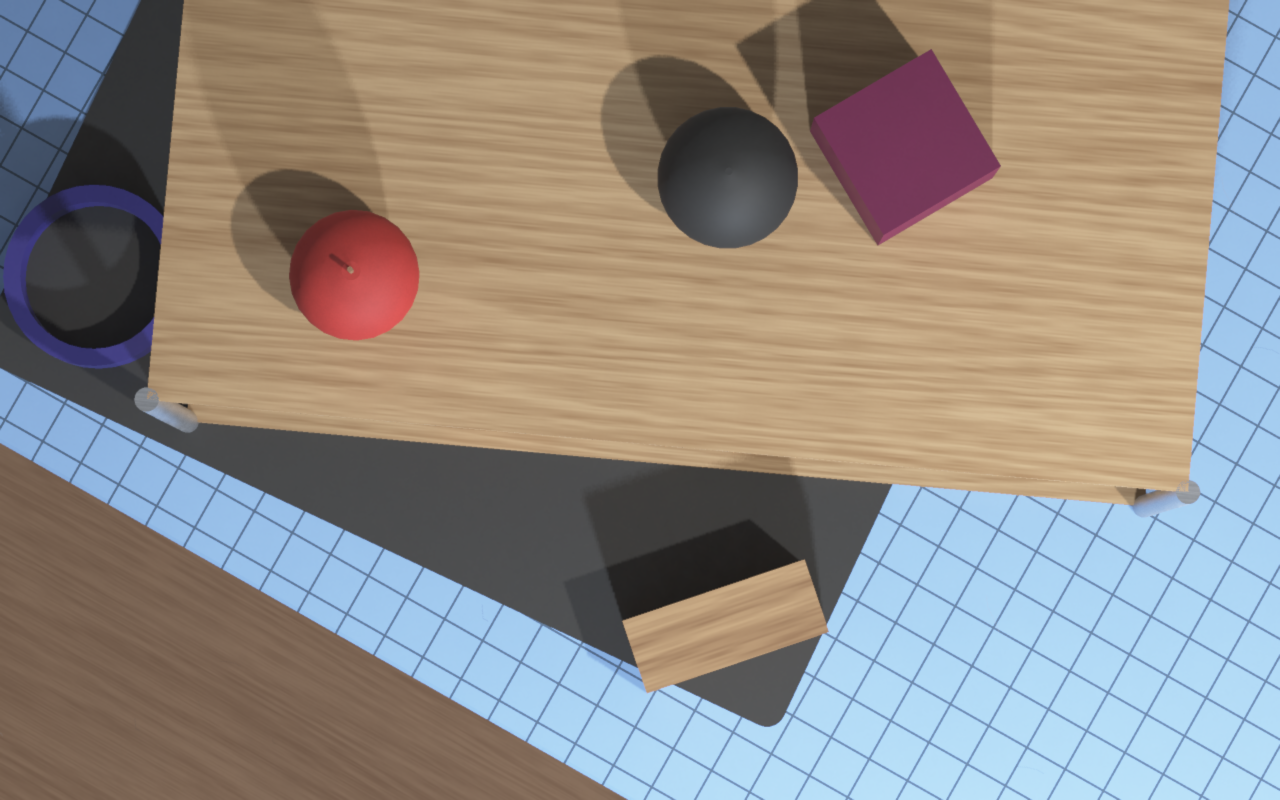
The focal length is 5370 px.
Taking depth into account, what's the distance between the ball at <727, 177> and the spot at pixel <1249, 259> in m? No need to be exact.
Straight line: 0.4 m.
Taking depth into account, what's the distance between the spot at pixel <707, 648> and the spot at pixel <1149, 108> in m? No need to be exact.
Straight line: 0.4 m.
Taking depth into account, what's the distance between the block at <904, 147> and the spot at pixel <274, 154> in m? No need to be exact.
Straight line: 0.3 m.
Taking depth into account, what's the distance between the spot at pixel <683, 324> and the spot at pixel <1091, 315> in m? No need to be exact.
Straight line: 0.2 m.
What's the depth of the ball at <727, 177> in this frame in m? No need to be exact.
I'd estimate 2.5 m.
